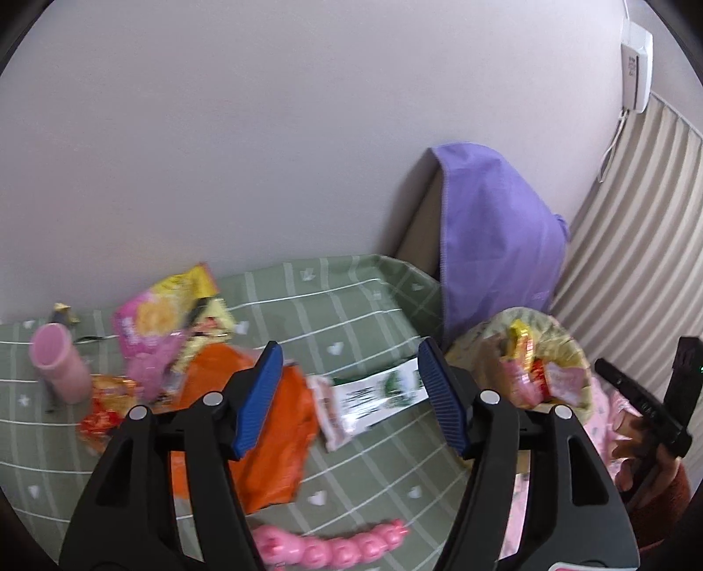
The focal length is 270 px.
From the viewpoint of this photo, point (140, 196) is 18.3 centimeters away.
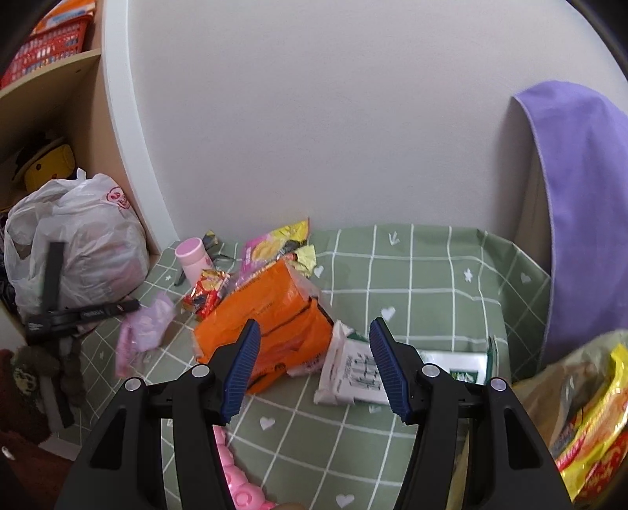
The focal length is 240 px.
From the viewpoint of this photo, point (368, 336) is 24.5 centimeters away.
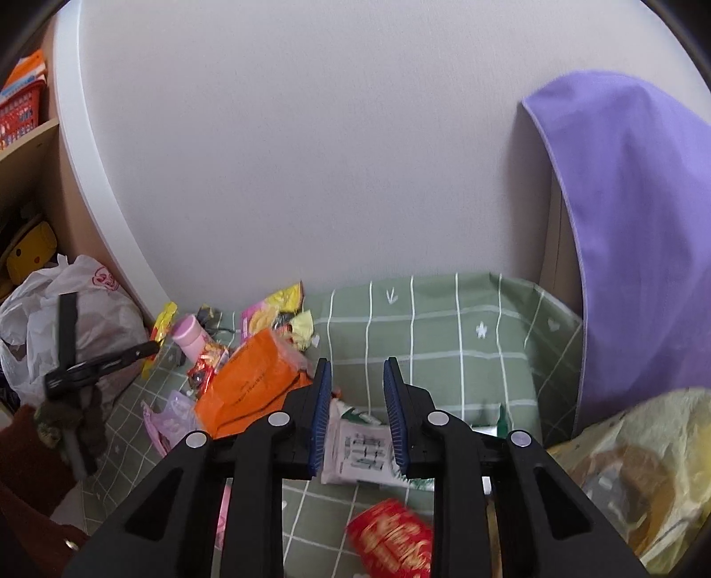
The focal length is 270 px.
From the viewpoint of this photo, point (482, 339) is 24.1 centimeters away.
